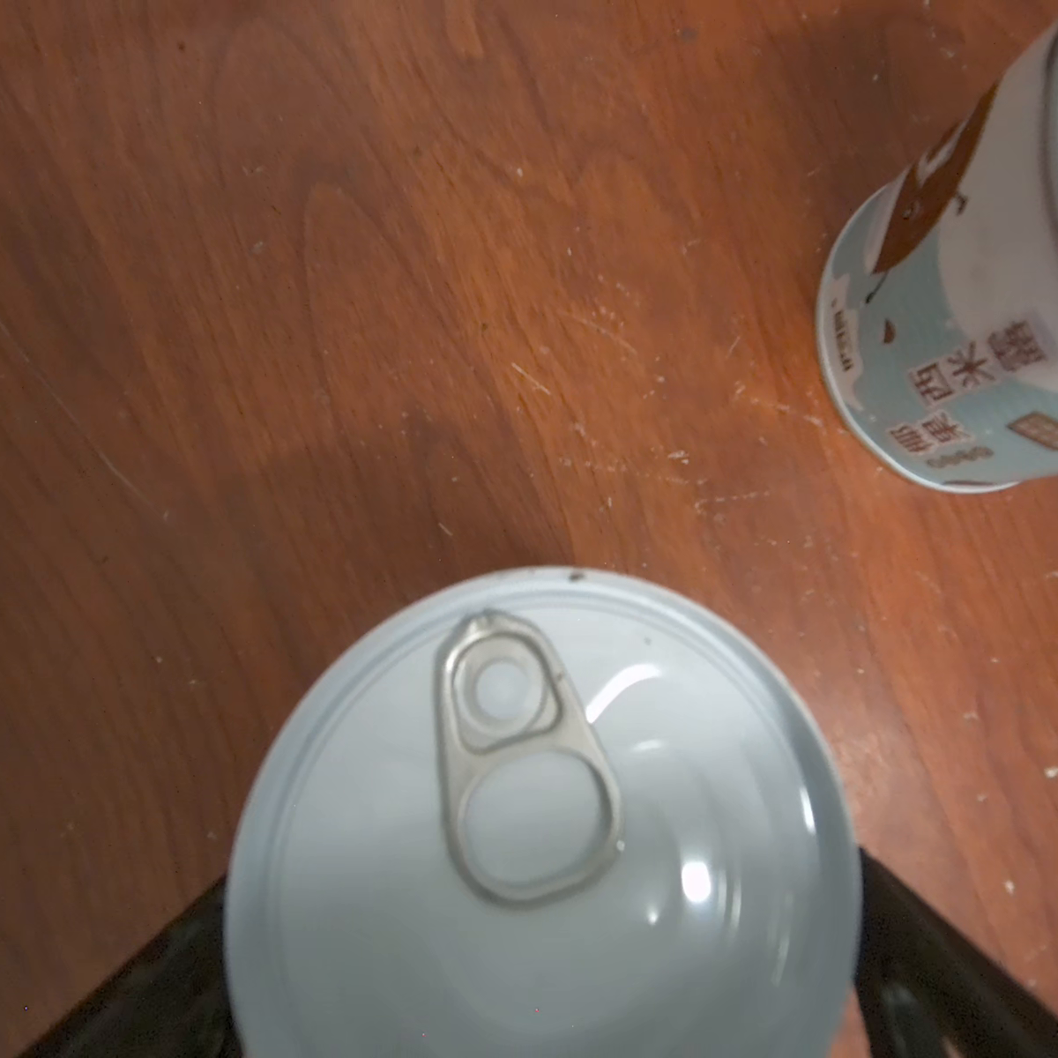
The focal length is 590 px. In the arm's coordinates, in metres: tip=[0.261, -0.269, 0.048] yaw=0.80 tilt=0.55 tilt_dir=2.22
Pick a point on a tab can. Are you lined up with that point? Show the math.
Tab can: pixel (540, 825)
Going straight down, the gripper lands at: (550, 896)
Offset right in the image ≈ -0.003 m
Offset up in the image ≈ 0.018 m
Image right, in the arm's axes = (cos(yaw), sin(yaw)) = (cos(0.80), sin(0.80)) = (0.697, 0.717)
Image up, in the arm's axes = (-sin(yaw), cos(yaw)) = (-0.717, 0.697)
Move = offset right · image right + offset up · image up = -0.003 · (0.697, 0.717) + 0.018 · (-0.717, 0.697) = (-0.015, 0.010) m
Goal = tip + move = (0.261, -0.269) + (-0.015, 0.010) = (0.246, -0.259) m
Distance to move = √((-0.015)² + 0.010²) = 0.018 m
Lined up (within 0.02 m)? 0.018 < 0.02, so yes
